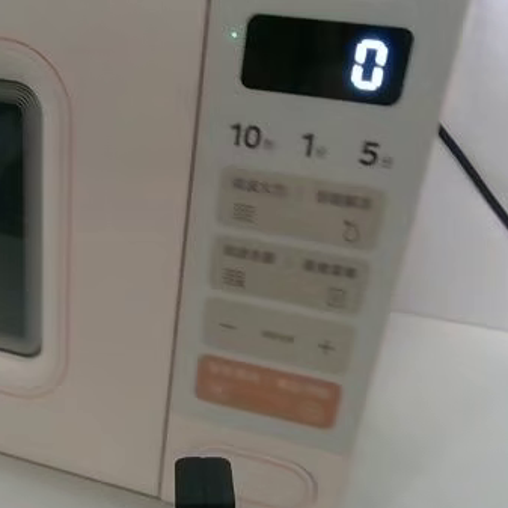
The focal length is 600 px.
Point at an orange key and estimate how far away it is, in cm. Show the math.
Position in the image: (273, 392)
Edges: (197, 376), (336, 407)
Span in pixels = √((336 − 197)² + (407 − 376)²) = 142 px
Physical span ≈ 6.2 cm
Depth = focal length × physical span / span in pixels = 600 × 6.2 / 142 = 26.2 cm
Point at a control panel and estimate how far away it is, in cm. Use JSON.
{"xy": [288, 480], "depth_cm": 27.8}
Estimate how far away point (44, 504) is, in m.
0.300
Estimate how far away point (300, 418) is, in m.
0.263
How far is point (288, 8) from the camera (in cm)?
19.9
